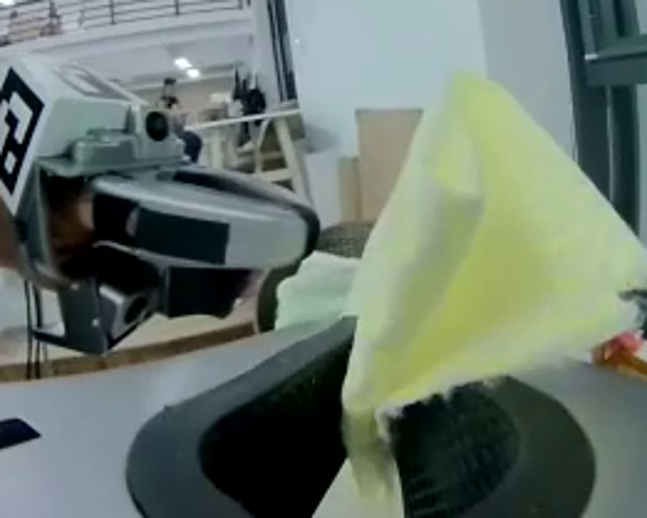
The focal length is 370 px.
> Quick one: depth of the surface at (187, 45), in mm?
roughly 5814 mm
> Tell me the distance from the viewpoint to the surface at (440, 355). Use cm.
roughly 10.2 cm
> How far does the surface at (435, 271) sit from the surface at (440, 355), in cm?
roughly 2.3 cm
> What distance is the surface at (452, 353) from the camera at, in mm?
roughly 102 mm
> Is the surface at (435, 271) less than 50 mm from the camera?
nope
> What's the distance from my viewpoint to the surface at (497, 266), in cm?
roughly 9.9 cm
